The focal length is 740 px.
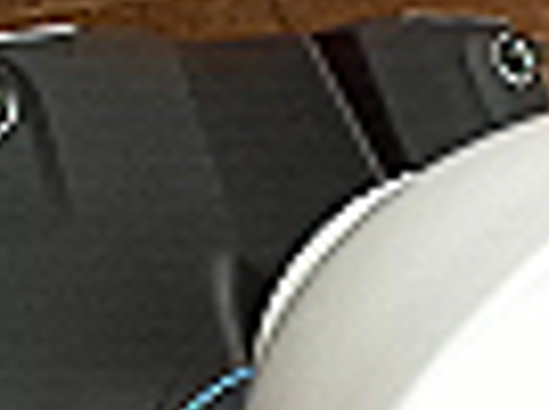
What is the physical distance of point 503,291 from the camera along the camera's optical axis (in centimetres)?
14.9

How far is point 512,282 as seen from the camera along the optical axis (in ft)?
0.49

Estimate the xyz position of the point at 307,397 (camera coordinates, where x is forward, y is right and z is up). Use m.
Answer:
(0.175, 0.007, -0.045)

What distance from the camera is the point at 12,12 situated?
81.6 centimetres

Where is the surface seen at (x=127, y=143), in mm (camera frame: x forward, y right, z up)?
(546, -110, 46)

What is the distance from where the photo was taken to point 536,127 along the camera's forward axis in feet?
0.65

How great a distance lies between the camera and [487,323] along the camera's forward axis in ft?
0.48

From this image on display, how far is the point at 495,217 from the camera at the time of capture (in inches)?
6.71

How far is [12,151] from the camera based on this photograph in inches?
19.51

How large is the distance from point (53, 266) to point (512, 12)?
1041 mm

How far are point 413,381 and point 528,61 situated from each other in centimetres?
70.7

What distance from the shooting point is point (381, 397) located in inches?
5.96

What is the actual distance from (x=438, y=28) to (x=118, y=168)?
377mm

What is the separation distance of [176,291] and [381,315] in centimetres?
37.1

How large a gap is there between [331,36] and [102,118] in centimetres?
27.9

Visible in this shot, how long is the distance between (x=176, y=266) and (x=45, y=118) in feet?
0.47

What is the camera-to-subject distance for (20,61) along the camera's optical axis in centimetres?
52.1

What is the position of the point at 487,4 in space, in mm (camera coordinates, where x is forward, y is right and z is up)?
(1285, 327, 318)
